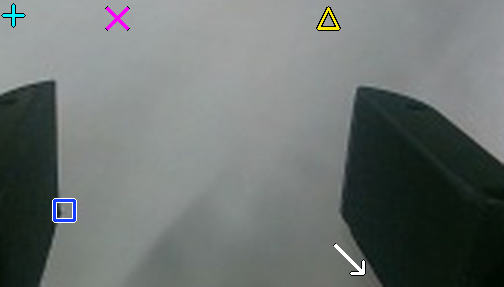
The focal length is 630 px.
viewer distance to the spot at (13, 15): 16.5 centimeters
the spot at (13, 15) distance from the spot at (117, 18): 3.0 centimeters
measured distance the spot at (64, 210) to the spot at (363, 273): 6.5 centimeters
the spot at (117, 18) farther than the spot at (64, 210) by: 2.5 centimeters
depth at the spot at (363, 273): 13.5 centimeters
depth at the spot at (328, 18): 16.4 centimeters
